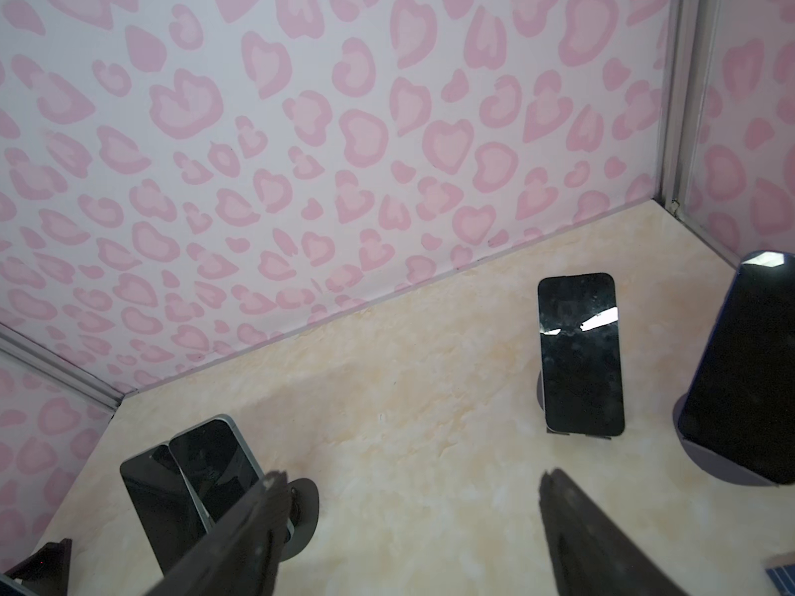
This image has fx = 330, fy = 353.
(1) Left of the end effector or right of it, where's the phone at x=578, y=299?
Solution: right
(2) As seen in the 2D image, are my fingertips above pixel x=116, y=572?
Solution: yes
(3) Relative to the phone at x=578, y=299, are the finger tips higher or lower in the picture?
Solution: lower
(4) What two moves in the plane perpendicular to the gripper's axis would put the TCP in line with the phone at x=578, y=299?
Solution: 0.166 m right / 0.058 m down
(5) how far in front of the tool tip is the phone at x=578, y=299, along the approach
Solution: 0.227 m
